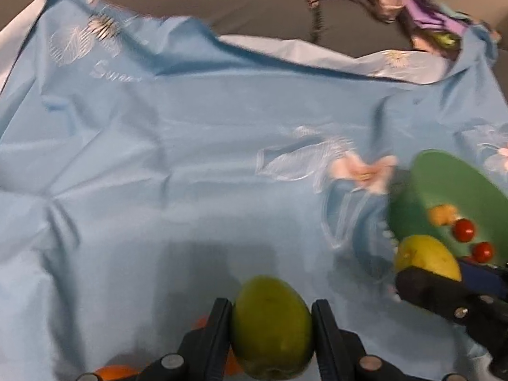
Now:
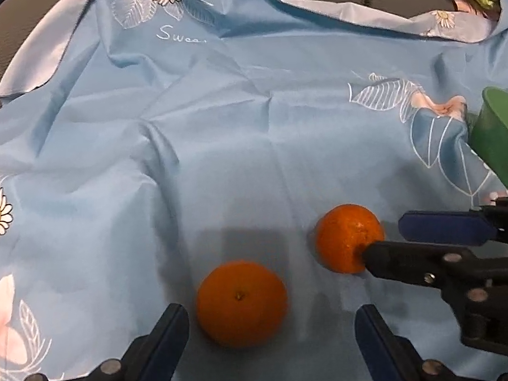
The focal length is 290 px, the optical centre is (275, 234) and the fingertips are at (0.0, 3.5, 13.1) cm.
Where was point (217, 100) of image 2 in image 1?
[119, 177]
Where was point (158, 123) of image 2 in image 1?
[62, 201]
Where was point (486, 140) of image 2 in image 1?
[407, 216]
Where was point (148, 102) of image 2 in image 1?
[62, 167]
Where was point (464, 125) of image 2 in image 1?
[385, 199]
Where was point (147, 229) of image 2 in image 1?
[44, 327]
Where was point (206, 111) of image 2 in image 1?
[106, 190]
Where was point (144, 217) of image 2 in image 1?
[41, 313]
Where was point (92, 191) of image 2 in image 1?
[3, 276]
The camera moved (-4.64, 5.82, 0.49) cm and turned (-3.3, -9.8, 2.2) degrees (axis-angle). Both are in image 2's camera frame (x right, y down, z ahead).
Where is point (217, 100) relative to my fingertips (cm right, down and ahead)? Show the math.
Match in image 1: (119, 177)
Lens distortion: too large to triangulate
Estimated depth ~ 22.3 cm
Right of the camera ~ -4.9 cm
Down from the camera ~ -11.3 cm
From the fingertips = (right, down, depth) - fingertips = (-4.9, -11.3, 22.3) - (0.0, 3.5, 13.1) = (-4.9, -14.8, 9.2) cm
Between the fingers? no
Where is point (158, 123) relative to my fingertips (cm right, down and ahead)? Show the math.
Match in image 1: (62, 201)
Lens distortion: too large to triangulate
Estimated depth ~ 20.9 cm
Right of the camera ~ -9.5 cm
Down from the camera ~ -9.1 cm
From the fingertips = (right, down, depth) - fingertips = (-9.5, -9.1, 20.9) - (0.0, 3.5, 13.1) = (-9.5, -12.6, 7.8) cm
Between the fingers? no
